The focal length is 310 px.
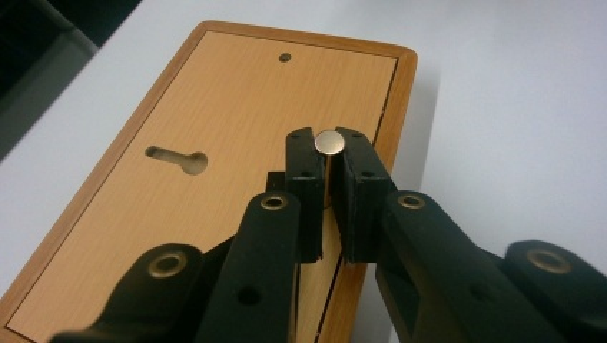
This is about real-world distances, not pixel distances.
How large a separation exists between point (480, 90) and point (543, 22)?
0.05m

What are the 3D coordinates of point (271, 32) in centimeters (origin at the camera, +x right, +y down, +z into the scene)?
(-1.7, -7.5, 16.7)

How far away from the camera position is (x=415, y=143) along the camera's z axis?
143mm

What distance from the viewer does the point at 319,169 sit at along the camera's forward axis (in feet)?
0.28

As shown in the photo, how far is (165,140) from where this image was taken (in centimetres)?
13.4

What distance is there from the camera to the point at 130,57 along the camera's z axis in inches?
13.19

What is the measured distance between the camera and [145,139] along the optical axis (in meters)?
0.13

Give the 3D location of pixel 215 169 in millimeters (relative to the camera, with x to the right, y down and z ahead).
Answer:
(-34, -1, 123)

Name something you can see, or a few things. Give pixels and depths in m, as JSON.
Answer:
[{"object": "small brass pin", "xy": [329, 143], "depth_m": 0.096}]

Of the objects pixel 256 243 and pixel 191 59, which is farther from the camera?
pixel 191 59

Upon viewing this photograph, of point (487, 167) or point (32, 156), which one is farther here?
point (32, 156)

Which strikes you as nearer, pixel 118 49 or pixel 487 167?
pixel 487 167

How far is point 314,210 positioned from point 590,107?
12.3 cm

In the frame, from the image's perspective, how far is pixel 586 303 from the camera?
49 mm

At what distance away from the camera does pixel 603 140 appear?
4.49 inches

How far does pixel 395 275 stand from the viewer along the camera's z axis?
0.07 metres

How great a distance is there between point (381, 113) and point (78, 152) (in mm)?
260
